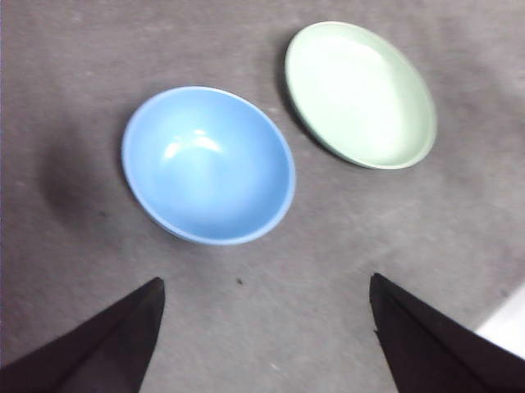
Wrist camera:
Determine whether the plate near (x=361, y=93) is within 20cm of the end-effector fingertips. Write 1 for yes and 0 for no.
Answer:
0
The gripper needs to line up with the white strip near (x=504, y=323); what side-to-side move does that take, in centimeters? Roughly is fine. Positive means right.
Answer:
26
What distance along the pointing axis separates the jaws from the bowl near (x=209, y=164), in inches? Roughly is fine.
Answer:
9
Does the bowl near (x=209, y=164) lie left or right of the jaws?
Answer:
left
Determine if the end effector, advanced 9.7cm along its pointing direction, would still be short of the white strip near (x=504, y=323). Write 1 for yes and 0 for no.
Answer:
1
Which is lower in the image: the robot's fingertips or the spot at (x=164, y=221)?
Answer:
the robot's fingertips
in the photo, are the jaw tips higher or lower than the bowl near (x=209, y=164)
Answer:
lower
